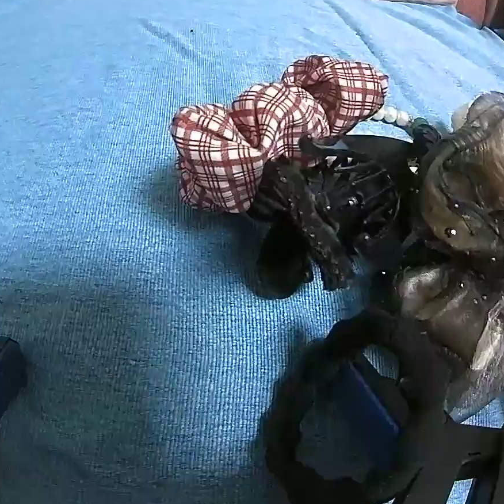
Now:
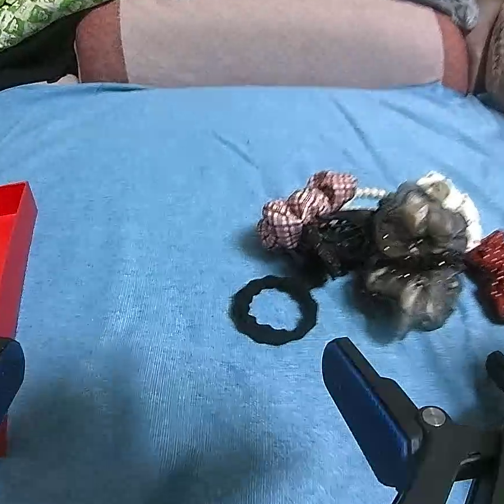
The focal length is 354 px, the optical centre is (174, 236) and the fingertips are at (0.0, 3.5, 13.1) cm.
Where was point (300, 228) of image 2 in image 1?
[258, 169]
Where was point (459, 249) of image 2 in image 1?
out of view
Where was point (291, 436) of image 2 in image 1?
out of view
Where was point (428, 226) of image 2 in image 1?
out of view
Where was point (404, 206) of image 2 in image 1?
[492, 144]
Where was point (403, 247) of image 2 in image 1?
[481, 230]
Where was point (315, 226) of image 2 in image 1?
[296, 166]
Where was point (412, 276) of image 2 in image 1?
[489, 298]
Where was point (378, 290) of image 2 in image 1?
[423, 321]
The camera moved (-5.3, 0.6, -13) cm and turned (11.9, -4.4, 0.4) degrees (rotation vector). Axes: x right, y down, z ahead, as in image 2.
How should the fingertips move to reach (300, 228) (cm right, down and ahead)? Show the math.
In image 1: (258, 169)
Lens distortion: too large to triangulate
Depth by eye ≈ 23.0 cm
Right of the camera ≈ 8.6 cm
Down from the camera ≈ -0.6 cm
Offset = (right, down, depth) − fingertips = (8.6, -0.6, 23.0) − (0.0, 3.5, 13.1) = (8.6, -4.1, 9.9) cm
Between the fingers? no
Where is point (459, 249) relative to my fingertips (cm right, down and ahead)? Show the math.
In image 1: out of view, so can't triangulate
Depth by eye ≈ 19.4 cm
Right of the camera ≈ 20.6 cm
Down from the camera ≈ 1.0 cm
Offset = (right, down, depth) − fingertips = (20.6, 1.0, 19.4) − (0.0, 3.5, 13.1) = (20.6, -2.5, 6.3) cm
Between the fingers? no
